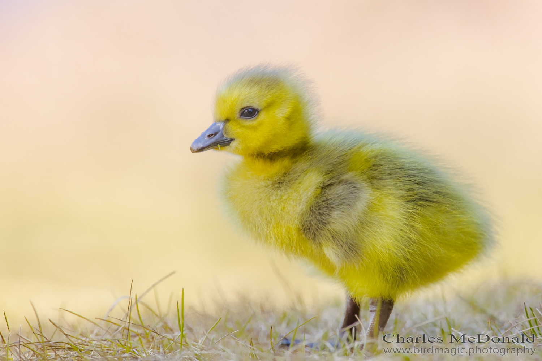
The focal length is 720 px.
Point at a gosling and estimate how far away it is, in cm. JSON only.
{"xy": [338, 196], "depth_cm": 30.8}
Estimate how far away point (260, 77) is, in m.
0.33
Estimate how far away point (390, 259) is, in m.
0.31
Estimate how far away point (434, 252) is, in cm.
31.5
